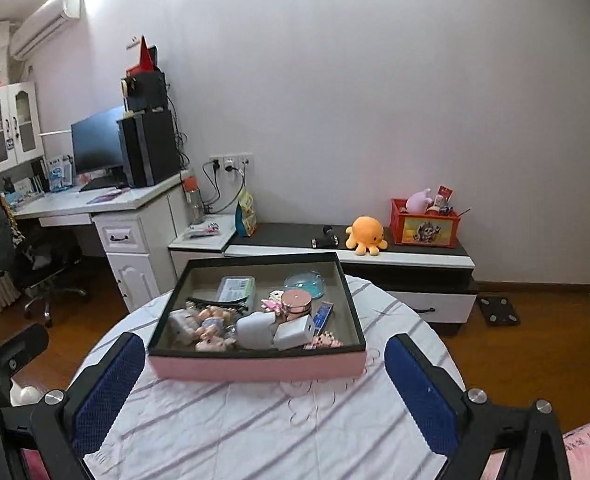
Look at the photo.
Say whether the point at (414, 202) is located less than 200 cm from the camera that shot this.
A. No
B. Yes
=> B
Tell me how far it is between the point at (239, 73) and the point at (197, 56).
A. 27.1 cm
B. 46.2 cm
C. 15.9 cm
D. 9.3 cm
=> A
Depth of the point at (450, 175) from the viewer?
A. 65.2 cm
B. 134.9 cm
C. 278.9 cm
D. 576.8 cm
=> B
